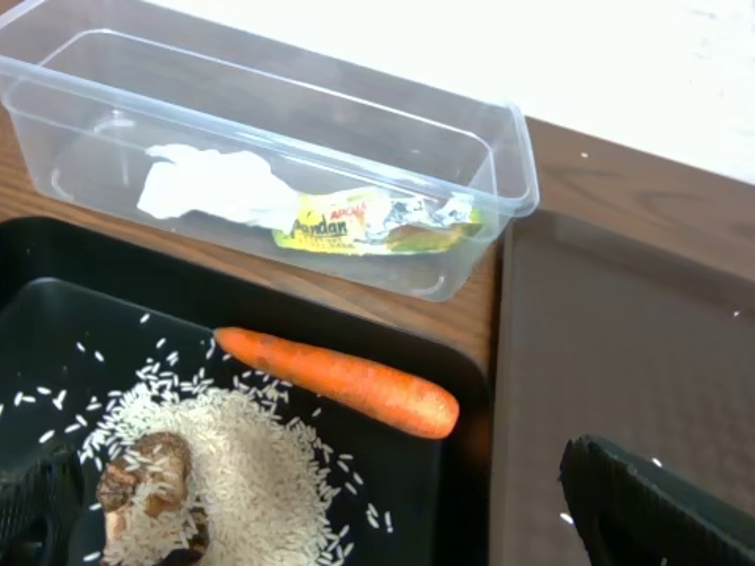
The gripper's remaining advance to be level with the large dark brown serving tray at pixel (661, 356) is 0.234 m.
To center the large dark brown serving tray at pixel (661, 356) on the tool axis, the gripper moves 0.242 m right and 0.134 m down.
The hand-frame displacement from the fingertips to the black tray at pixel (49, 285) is 0.159 m left, 0.058 m down and 0.192 m forward.
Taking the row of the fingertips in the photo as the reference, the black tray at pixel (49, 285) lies above it.
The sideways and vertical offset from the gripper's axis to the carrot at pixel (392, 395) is 0.035 m right and 0.096 m down.
